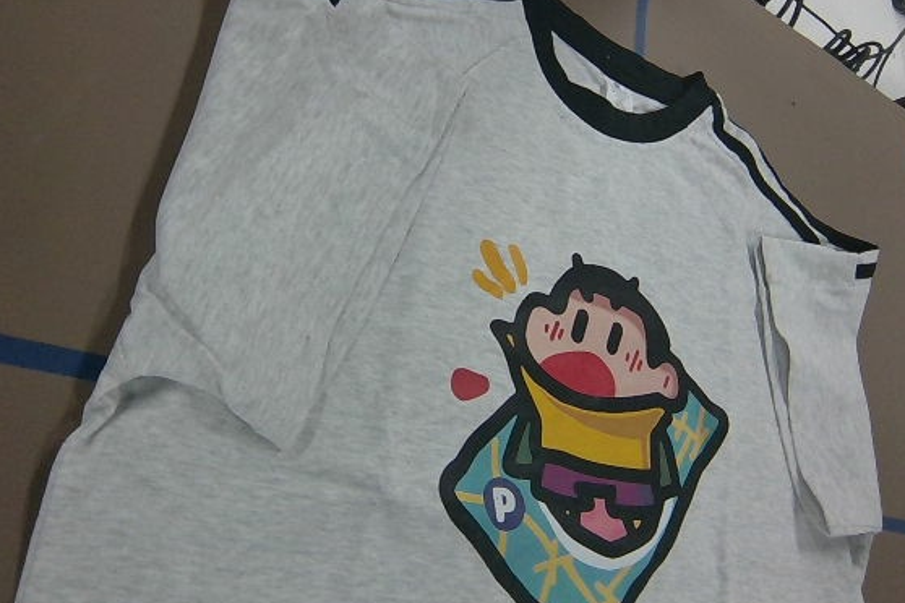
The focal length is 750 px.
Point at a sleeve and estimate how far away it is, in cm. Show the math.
Pixel: (814, 286)
Opposite edges: (817, 244), (822, 529)
Size in the image = √((822 - 817)² + (529 - 244)²) = 285 px
True size ≈ 20.2 cm
Depth = focal length · true size / size in the image = 750 · 20.2 / 285 = 53.2 cm
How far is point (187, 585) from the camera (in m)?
0.284
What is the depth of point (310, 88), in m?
0.363
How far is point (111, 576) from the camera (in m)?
0.271
